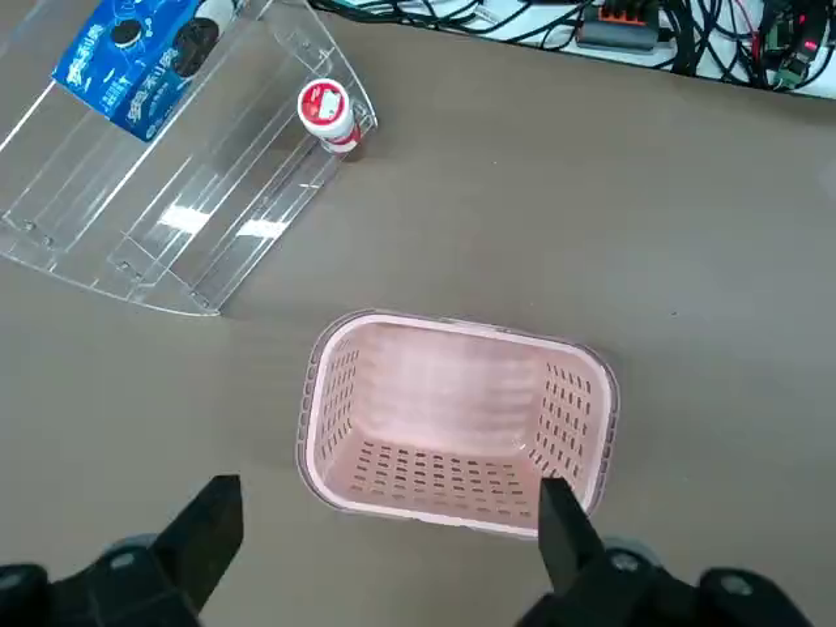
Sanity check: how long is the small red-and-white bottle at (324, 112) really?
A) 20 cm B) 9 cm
B
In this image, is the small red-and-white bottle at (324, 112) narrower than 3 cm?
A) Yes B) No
B
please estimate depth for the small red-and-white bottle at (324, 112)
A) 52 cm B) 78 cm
A
